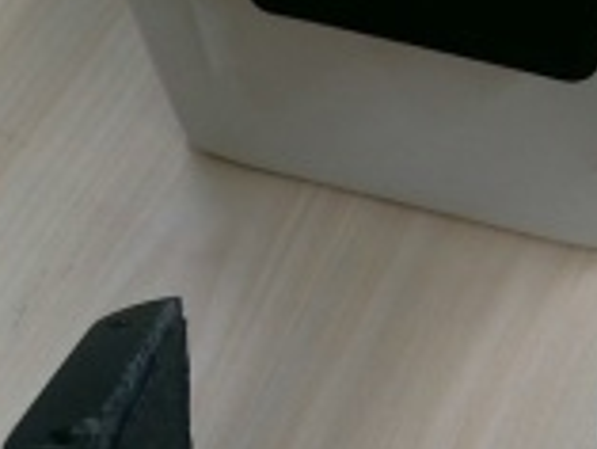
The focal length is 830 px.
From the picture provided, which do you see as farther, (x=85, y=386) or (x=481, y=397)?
(x=481, y=397)

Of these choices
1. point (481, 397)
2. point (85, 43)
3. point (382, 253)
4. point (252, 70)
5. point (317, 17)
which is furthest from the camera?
point (85, 43)

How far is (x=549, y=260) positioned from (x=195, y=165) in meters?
0.122

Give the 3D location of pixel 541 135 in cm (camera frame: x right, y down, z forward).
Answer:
(6.0, -2.2, 20.5)

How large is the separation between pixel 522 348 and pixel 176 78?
0.434 ft

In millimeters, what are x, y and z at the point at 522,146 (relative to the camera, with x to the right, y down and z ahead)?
(58, -20, 213)

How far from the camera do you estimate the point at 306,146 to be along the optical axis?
0.252 m

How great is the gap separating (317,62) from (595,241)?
0.110m

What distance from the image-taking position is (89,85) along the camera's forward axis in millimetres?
301

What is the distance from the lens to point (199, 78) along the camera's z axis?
231mm

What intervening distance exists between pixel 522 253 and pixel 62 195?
0.507ft

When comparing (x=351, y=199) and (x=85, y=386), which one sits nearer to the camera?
(x=85, y=386)

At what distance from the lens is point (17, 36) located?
0.311 m

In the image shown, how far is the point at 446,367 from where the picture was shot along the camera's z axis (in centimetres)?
25.4

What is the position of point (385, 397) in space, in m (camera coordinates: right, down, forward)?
(0.027, 0.054, 0.251)

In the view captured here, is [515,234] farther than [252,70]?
Yes

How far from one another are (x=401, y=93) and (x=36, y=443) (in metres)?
0.154

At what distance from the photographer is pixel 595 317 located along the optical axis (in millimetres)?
257

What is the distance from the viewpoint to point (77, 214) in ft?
0.922

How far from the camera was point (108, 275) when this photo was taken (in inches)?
10.70

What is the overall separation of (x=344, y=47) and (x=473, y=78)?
0.031 m

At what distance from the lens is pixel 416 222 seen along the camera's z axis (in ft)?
0.897

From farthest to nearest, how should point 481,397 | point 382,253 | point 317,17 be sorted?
point 382,253 → point 481,397 → point 317,17
